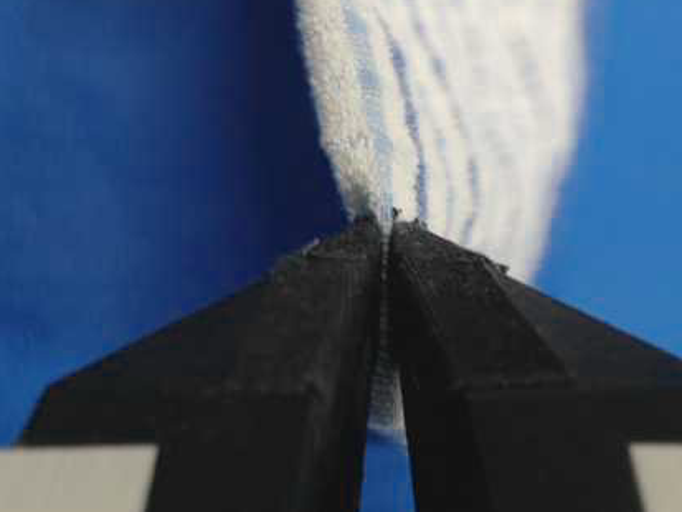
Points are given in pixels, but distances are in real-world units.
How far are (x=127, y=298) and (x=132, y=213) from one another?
24mm

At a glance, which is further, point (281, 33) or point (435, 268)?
point (281, 33)

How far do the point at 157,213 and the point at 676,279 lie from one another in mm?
159

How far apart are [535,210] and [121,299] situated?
125 mm

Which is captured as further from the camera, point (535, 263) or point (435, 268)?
point (535, 263)

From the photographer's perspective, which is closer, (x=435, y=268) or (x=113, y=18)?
(x=435, y=268)

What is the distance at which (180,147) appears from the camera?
11.97 inches

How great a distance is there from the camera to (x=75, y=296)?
0.959 feet

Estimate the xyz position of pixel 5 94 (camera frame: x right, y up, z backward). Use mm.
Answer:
(-95, 46, -297)

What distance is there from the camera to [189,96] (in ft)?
1.006

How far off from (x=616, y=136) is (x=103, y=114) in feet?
0.517

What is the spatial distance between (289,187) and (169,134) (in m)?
0.038

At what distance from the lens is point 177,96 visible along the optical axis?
306mm

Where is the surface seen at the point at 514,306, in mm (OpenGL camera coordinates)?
(17, -5, -104)

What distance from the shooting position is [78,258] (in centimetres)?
29.4

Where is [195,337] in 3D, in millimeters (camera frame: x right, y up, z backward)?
(-13, -7, -96)

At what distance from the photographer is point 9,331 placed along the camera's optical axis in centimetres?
28.7

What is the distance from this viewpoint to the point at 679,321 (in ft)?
1.061

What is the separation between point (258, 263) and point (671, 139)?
0.138m

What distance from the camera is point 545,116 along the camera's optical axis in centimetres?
31.7

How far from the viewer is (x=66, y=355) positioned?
289 mm
